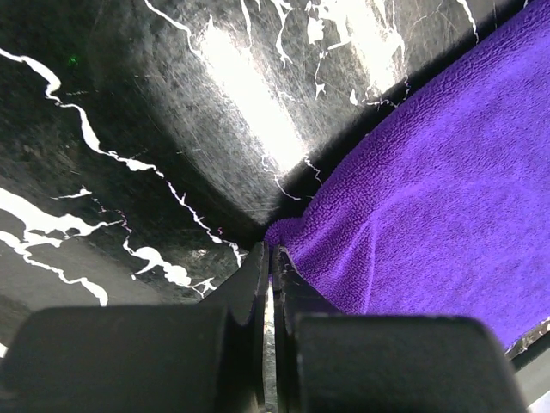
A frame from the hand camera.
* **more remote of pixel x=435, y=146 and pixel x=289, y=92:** pixel x=435, y=146
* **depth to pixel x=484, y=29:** 0.141 meters
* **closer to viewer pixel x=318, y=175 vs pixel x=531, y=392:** pixel x=318, y=175
